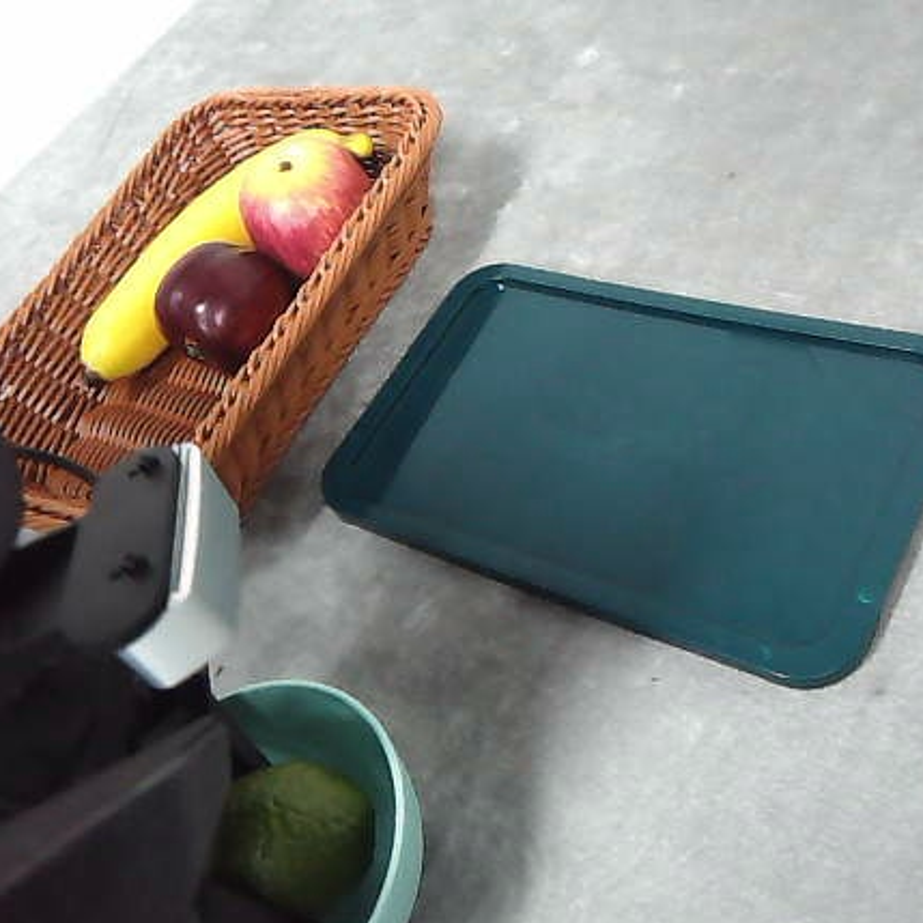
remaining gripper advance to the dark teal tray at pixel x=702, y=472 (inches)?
around 11.0 inches
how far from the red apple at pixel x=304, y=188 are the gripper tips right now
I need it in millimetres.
around 430 millimetres
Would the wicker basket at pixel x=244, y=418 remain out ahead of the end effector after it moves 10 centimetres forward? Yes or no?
yes
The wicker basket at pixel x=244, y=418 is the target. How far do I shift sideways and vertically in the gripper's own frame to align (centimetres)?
left: 14.7 centimetres / down: 4.2 centimetres
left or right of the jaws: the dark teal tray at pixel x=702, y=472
right
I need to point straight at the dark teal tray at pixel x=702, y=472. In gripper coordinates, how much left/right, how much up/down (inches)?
right: 2.0 inches / down: 2.3 inches
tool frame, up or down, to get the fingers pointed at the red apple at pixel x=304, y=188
up
